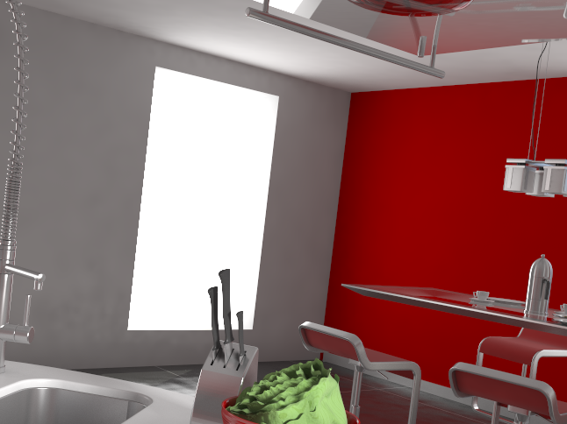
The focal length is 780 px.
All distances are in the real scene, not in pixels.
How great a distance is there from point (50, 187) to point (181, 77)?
1.57m

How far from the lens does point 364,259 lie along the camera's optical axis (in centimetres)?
726

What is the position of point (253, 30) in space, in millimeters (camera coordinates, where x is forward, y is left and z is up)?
(5477, 214, 1263)

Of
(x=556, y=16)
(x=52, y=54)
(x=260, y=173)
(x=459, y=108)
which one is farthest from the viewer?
(x=260, y=173)

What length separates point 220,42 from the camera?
19.6ft

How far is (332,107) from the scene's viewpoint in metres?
7.44

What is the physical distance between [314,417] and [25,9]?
4890mm

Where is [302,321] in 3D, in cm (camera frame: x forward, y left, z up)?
(737, -18, -105)

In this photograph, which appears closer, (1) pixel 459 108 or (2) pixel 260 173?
(1) pixel 459 108

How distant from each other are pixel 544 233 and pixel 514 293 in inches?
20.1

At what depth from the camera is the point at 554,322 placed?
11.2 feet

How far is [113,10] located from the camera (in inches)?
209

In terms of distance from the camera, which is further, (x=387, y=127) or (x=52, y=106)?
(x=387, y=127)

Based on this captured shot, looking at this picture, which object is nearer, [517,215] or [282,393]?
[282,393]

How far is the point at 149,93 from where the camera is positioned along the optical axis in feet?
20.0

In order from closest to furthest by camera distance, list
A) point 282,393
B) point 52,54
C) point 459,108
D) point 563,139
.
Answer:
point 282,393, point 52,54, point 563,139, point 459,108

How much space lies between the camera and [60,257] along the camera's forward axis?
5668 millimetres

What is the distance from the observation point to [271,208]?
276 inches

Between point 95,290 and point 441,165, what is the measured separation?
3.07 meters

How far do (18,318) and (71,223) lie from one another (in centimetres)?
79

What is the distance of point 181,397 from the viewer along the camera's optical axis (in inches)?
69.1

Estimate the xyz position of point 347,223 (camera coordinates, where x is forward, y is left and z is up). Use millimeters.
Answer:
(7467, -601, -115)

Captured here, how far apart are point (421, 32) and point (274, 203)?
19.0 feet
